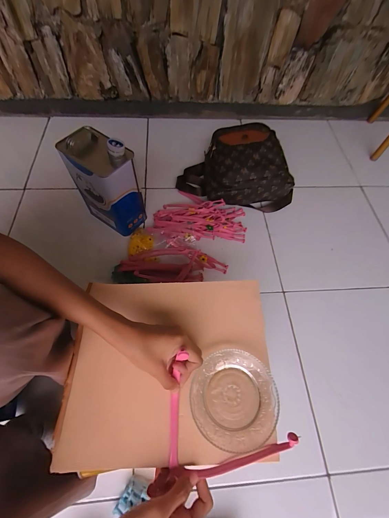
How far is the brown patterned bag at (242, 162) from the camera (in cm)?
75.6
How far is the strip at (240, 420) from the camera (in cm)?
29.3
